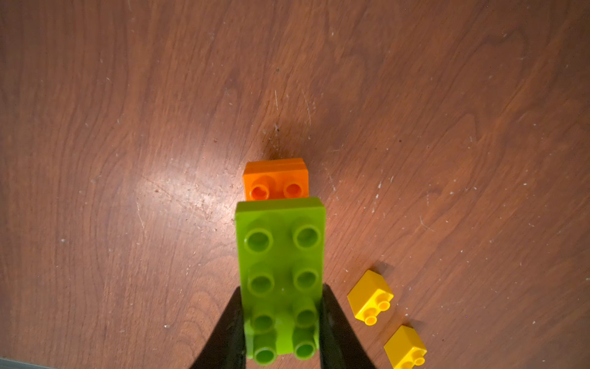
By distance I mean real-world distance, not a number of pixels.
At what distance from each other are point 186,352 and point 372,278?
7.31 inches

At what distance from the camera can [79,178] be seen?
0.14m

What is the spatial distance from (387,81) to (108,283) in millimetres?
246

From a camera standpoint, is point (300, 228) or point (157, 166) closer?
point (300, 228)

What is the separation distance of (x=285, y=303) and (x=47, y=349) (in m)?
0.26

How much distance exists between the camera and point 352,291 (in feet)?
0.58

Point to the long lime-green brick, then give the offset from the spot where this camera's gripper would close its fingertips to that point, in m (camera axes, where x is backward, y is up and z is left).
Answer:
(281, 256), offset (0.019, 0.025, 0.002)

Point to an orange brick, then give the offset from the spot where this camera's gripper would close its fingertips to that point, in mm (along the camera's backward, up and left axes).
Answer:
(276, 179), offset (-9, 51, 5)

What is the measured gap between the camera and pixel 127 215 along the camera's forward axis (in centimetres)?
14.6

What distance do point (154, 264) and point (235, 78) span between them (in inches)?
5.65

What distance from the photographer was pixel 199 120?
0.417 feet

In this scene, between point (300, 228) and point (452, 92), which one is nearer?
point (300, 228)

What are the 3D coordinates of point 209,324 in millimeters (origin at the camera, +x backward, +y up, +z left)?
(-187, -121, 68)

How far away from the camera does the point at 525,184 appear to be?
0.506 ft

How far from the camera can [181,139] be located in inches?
5.14

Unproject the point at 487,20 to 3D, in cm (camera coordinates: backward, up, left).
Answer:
(-11.8, 8.5, -11.5)

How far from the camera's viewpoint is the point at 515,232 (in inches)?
6.64

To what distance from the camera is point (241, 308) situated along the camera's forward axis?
0.265ft

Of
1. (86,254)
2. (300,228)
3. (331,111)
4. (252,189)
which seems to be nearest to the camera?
(300,228)
